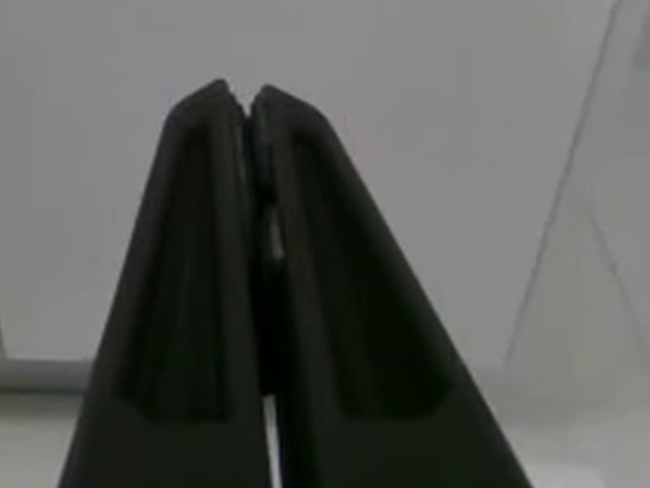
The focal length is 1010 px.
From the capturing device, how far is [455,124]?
60.8cm

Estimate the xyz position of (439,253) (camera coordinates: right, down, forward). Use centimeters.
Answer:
(7.3, 0.6, 68.2)

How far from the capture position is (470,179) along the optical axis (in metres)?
0.639

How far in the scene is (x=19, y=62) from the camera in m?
0.552

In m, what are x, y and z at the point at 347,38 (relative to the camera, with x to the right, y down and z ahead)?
(0.011, -0.114, 0.556)

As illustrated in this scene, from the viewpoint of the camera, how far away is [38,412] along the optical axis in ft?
2.693

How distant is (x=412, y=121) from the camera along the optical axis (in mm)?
603

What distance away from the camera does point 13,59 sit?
0.550 meters

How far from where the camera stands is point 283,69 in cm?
56.7

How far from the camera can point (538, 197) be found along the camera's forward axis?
655 millimetres

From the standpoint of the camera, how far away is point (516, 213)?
66.4 centimetres

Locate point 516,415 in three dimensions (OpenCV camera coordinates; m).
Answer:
(0.152, 0.140, 0.868)

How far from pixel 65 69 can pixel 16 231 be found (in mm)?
145

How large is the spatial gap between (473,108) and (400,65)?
2.19 inches
